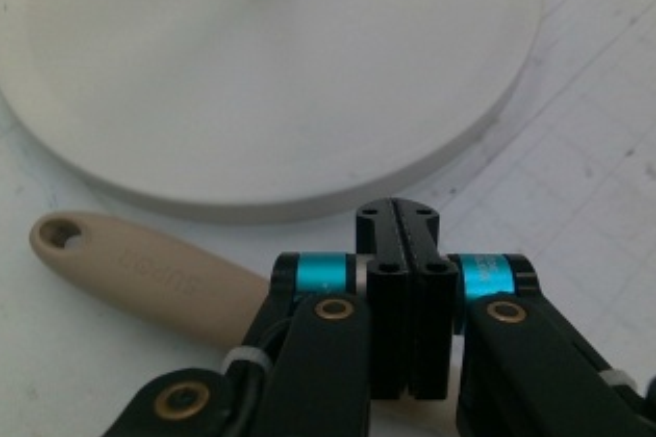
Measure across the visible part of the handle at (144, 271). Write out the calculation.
Real size ~ 2.1 cm
Opposite edges: (129, 309), (160, 234)
Size in pixels = sqrt((160 - 129)**2 + (309 - 234)**2) = 81 px
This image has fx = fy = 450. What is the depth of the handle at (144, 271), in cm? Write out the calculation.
Distance = focal length * real size / size in pixels = 450 * 2.1 / 81 = 11.7 cm
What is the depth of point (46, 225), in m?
0.128
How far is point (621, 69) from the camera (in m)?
0.166
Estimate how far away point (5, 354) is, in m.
0.126
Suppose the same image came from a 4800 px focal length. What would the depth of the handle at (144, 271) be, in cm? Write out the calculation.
Distance = focal length * real size / size in pixels = 4800 * 2.1 / 81 = 124.4 cm
